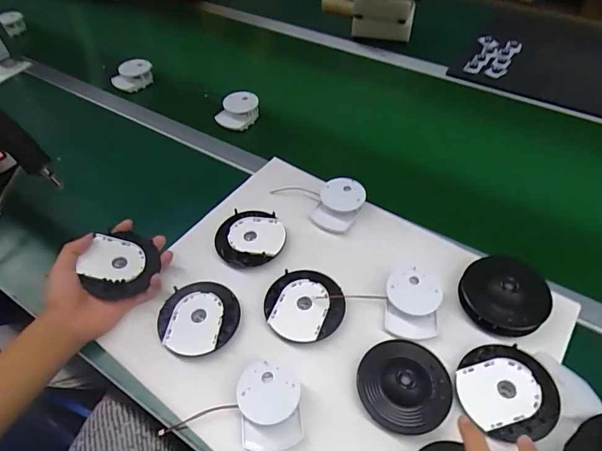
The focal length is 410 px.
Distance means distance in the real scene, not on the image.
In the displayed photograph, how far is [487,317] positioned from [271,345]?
0.823 ft

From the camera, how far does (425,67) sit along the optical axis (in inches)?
35.18

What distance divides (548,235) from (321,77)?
0.641 metres

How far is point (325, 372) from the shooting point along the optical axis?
1.488ft

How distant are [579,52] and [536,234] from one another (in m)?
0.441

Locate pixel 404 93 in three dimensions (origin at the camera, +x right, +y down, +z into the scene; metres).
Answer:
(0.236, -0.301, 0.929)

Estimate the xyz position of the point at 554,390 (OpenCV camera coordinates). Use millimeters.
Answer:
(259, 169, 418)

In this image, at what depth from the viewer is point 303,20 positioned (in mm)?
1086

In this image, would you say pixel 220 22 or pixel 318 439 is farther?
pixel 220 22

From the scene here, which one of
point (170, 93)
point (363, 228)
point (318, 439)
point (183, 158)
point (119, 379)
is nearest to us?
point (318, 439)

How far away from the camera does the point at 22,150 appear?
1.510 feet

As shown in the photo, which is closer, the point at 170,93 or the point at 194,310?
the point at 194,310

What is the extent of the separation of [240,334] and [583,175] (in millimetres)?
721

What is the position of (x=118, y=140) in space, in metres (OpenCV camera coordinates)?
(-0.353, -0.165, 0.791)

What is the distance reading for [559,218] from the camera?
0.827 meters

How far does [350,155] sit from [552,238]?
1.459ft

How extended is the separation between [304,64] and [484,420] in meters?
0.896

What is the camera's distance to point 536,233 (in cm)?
84.2

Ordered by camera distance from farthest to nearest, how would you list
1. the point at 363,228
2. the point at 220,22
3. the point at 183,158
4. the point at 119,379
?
the point at 220,22
the point at 183,158
the point at 363,228
the point at 119,379

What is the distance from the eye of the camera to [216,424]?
0.431 m

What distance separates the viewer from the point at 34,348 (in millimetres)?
468

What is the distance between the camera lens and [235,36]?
1041 mm
